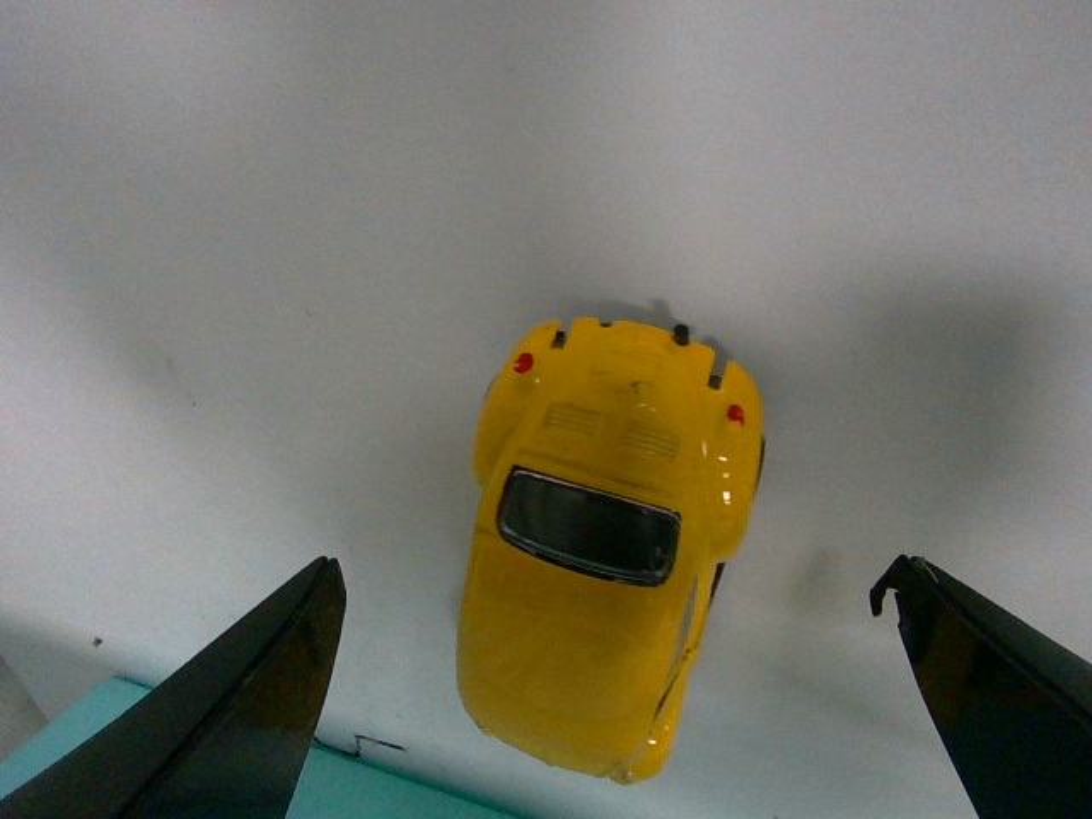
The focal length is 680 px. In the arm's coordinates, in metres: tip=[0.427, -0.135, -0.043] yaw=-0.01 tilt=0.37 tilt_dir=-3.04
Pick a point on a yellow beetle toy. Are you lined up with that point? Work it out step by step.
Yellow beetle toy: at (601, 582)
Where the gripper would land: (604, 562)
Error right in the image ~ 0.001 m
Error up in the image ~ 0.002 m
Image right, in the arm's axes = (cos(yaw), sin(yaw)) = (cos(-0.01), sin(-0.01)) = (1.000, -0.010)
Image up, in the arm's axes = (-sin(yaw), cos(yaw)) = (0.010, 1.000)
Move = error right * image right + error up * image up = 0.001 * (1.000, -0.010) + 0.002 * (0.010, 1.000) = (0.001, 0.002) m
New position = tip + move = (0.427, -0.135) + (0.001, 0.002) = (0.428, -0.133) m
Distance to move = sqrt(0.001**2 + 0.002**2) = 0.002 m
Lined up (within 0.02 m)? 0.002 < 0.02, so yes
